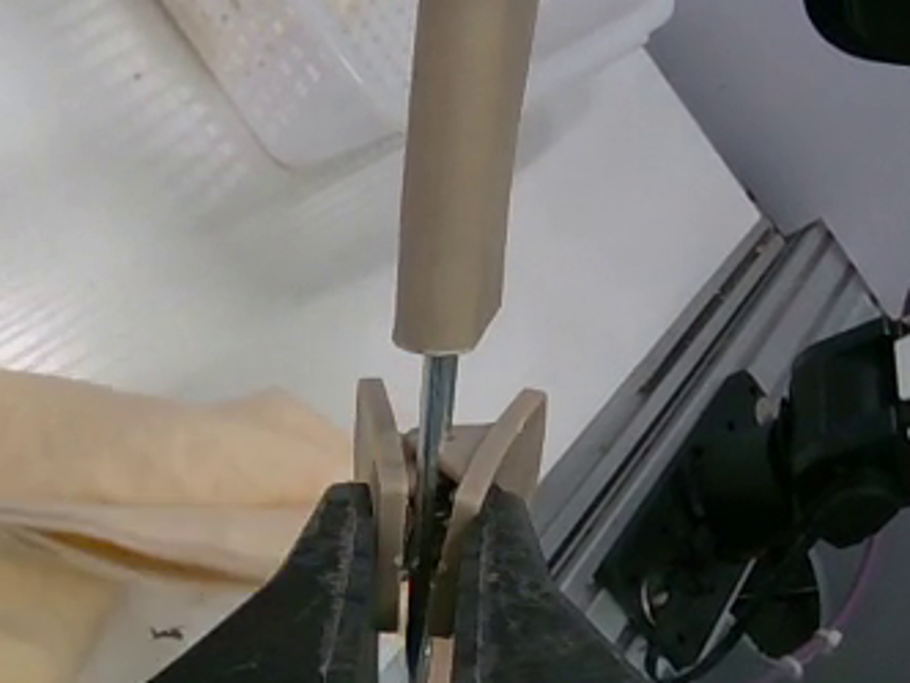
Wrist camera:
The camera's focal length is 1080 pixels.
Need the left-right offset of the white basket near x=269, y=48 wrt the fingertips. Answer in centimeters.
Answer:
left 7.4 cm
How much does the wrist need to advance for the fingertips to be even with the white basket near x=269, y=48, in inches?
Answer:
11.7 in
